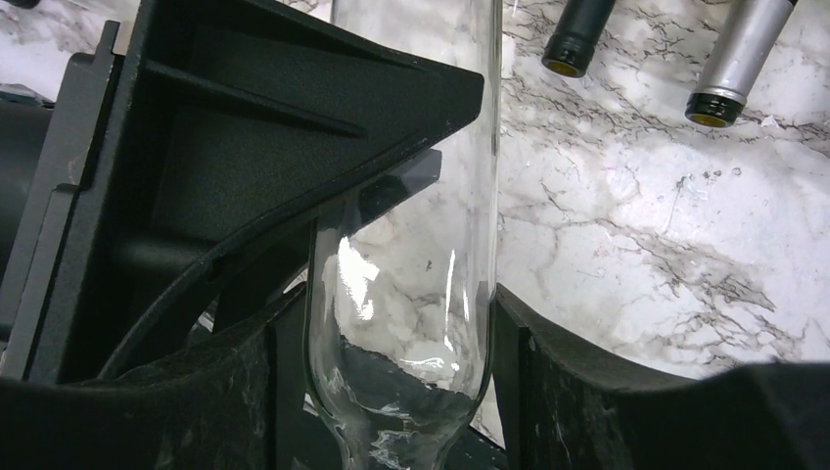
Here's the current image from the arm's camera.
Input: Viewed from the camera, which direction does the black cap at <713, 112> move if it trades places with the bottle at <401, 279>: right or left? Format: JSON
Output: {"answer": "left"}
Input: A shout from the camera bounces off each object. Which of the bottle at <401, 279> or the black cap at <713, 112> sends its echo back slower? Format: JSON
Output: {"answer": "the black cap"}
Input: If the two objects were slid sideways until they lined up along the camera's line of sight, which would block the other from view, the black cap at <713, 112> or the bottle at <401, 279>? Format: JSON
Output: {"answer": "the bottle"}
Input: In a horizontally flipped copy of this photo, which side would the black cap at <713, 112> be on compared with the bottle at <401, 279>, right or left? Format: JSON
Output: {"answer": "left"}
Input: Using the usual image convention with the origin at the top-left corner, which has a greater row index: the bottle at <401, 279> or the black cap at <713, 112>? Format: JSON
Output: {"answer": "the bottle"}
